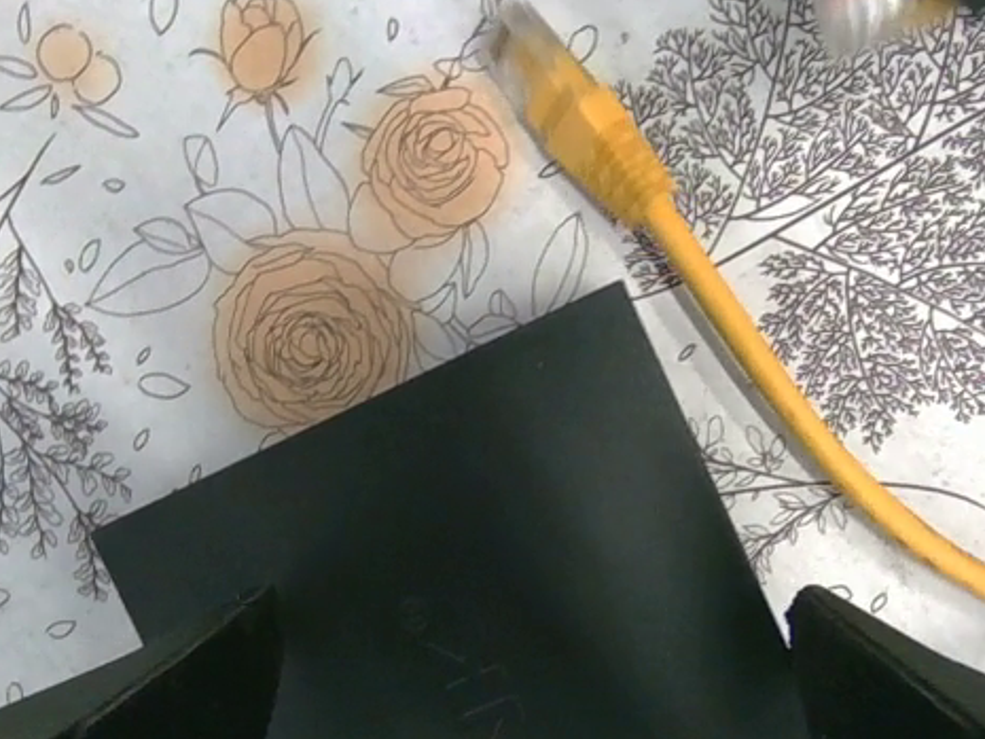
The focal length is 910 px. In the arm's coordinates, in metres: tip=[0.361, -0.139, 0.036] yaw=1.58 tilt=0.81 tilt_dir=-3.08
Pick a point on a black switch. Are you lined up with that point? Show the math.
Black switch: at (456, 452)
Spot straight below the gripper: (540, 596)
Gap right in the image: about -0.014 m
Gap up in the image: about 0.024 m
Image right, in the arm's axes = (cos(yaw), sin(yaw)) = (cos(1.58), sin(1.58)) = (-0.009, 1.000)
Image up, in the arm's axes = (-sin(yaw), cos(yaw)) = (-1.000, -0.009)
Move = gap right * image right + gap up * image up = -0.014 * (-0.009, 1.000) + 0.024 * (-1.000, -0.009) = (-0.024, -0.014) m
Goal = tip + move = (0.361, -0.139) + (-0.024, -0.014) = (0.337, -0.153) m
Length of the move = sqrt((-0.024)^2 + (-0.014)^2) = 0.028 m
Lined up (within 0.02 m)? 0.028 >= 0.02, so no
